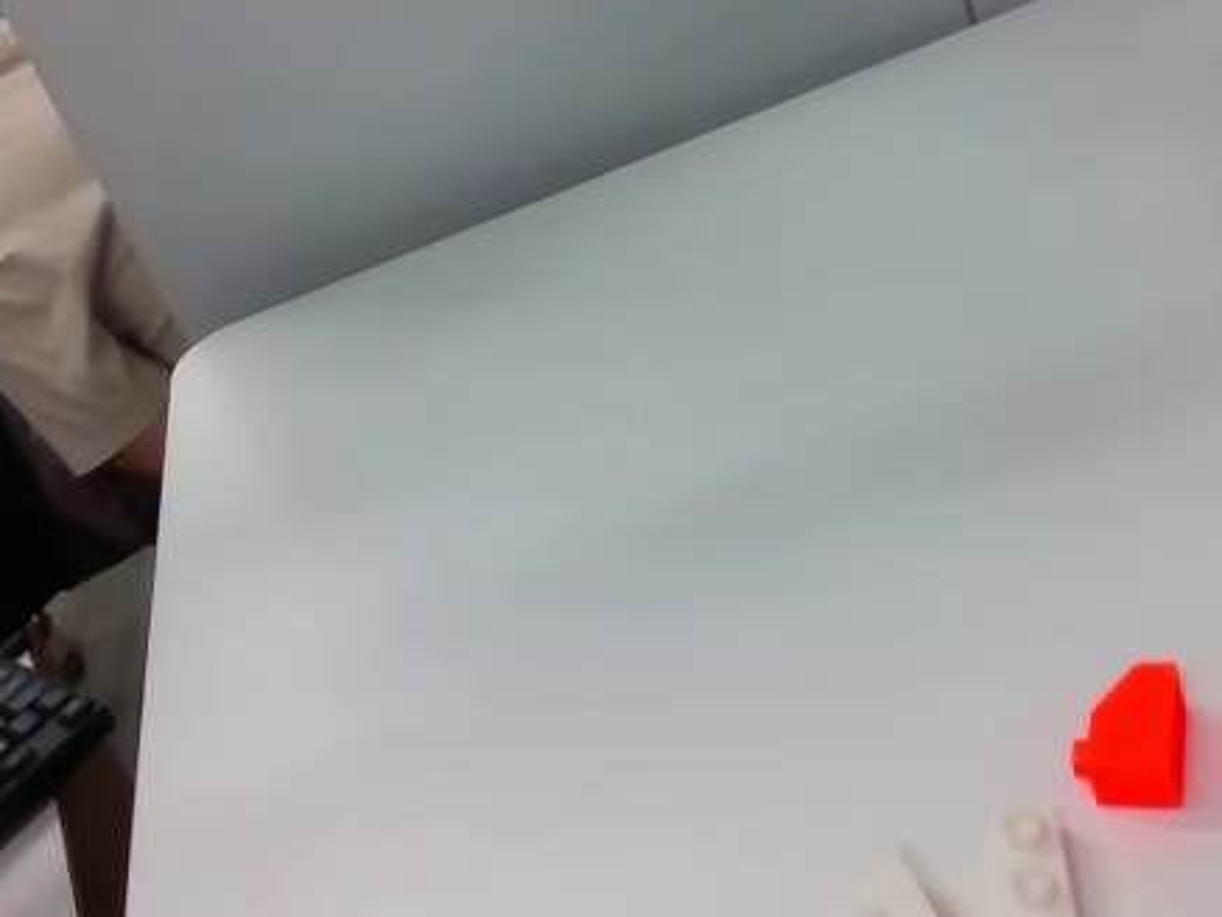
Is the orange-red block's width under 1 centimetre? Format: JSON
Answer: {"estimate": false}
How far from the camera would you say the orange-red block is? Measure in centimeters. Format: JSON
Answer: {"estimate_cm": 38.6}
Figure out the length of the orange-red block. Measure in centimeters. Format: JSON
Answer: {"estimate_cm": 3.2}
